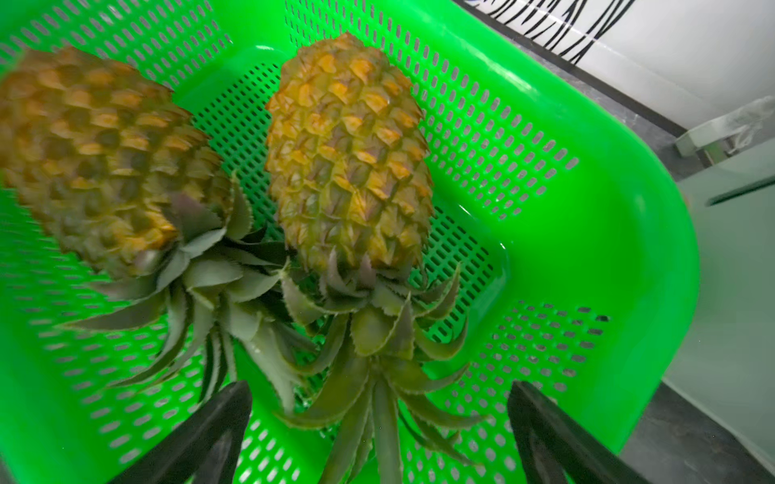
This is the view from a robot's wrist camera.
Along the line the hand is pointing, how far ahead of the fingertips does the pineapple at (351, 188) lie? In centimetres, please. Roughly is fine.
6
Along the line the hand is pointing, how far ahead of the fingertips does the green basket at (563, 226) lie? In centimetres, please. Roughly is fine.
9
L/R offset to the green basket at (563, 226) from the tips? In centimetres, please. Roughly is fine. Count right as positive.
+11
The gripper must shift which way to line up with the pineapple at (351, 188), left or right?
left
